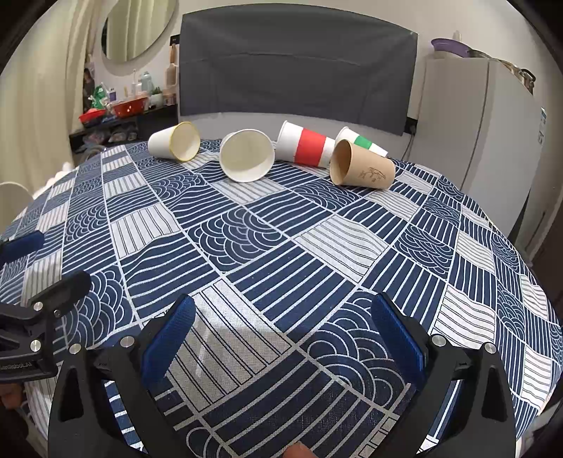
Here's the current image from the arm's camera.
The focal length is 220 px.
Guess how far the spot at pixel 433,186 is from the lens. I need it in cm. Tell me briefly. Answer: Depth: 37.0 cm.
i need the depth for the spot at pixel 457,285
I need it in cm. Tell me briefly. Answer: Close to 16.4 cm.
is the camera less than 70 cm away from the spot at pixel 293,145
Answer yes or no. Answer: yes
